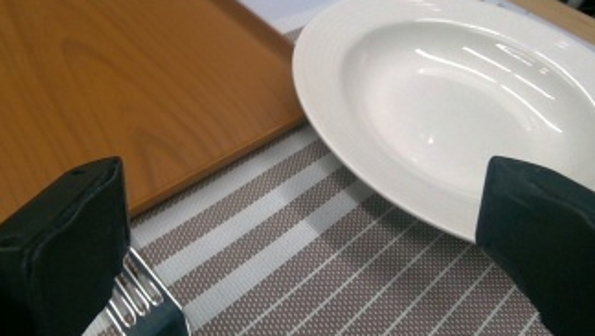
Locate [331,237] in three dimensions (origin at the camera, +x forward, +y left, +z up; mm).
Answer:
(200, -16, -34)

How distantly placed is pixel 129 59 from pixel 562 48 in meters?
0.290

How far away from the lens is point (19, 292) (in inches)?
2.20

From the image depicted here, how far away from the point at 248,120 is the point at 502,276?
0.154 metres

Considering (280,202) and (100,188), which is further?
(280,202)

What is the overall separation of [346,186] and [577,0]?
1.637 m

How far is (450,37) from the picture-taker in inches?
11.34

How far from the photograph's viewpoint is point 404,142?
241mm

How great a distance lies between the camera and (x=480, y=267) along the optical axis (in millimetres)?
204

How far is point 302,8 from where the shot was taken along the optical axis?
32.5cm

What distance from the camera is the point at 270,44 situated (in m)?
0.280

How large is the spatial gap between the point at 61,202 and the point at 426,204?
150mm

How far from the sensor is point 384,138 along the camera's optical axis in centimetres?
23.8

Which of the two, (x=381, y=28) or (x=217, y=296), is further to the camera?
(x=381, y=28)

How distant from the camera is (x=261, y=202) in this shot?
20.5 centimetres

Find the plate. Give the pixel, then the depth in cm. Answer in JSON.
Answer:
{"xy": [467, 83], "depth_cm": 28.0}

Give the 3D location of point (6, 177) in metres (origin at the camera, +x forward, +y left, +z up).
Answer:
(0.186, 0.144, -0.005)

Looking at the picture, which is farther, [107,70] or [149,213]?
[107,70]
